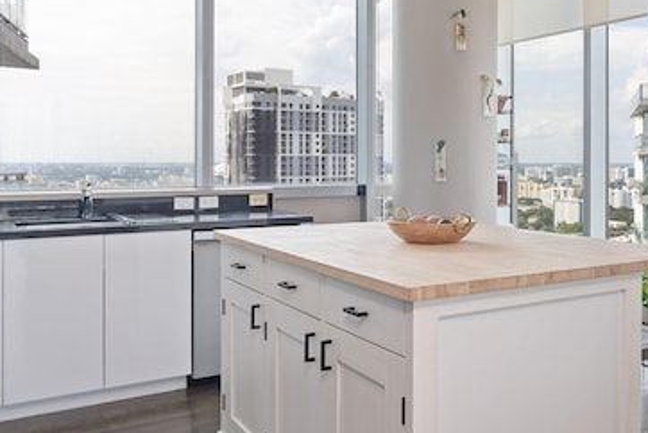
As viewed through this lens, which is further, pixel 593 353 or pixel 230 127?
pixel 230 127

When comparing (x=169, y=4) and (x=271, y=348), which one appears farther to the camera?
(x=169, y=4)

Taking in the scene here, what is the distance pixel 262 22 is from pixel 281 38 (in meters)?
0.17

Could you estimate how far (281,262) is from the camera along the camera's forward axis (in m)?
2.42

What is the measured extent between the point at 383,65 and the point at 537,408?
3620 millimetres

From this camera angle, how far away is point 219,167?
4.71 m

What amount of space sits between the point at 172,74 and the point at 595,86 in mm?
2732

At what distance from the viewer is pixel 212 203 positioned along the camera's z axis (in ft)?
15.0

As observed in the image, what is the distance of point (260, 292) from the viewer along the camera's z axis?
102 inches

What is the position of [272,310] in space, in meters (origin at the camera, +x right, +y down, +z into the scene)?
(-0.17, 0.31, 2.48)

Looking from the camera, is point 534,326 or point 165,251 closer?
point 534,326

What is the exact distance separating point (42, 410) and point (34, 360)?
27 cm

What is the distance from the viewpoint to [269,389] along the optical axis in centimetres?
253

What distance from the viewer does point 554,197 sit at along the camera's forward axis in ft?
16.2

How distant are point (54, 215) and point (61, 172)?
270 millimetres

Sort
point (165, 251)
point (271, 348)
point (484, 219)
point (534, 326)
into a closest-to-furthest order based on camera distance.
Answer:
point (534, 326) → point (271, 348) → point (165, 251) → point (484, 219)

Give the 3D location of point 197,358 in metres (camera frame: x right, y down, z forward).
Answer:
(-0.65, 0.75, 3.96)

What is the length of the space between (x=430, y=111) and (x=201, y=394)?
2119 millimetres

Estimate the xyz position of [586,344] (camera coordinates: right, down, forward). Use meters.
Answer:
(0.74, 0.36, 1.97)

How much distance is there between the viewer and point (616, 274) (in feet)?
6.41

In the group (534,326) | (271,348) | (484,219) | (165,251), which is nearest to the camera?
(534,326)

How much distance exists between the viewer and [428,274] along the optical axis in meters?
1.82

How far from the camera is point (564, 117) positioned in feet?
15.7
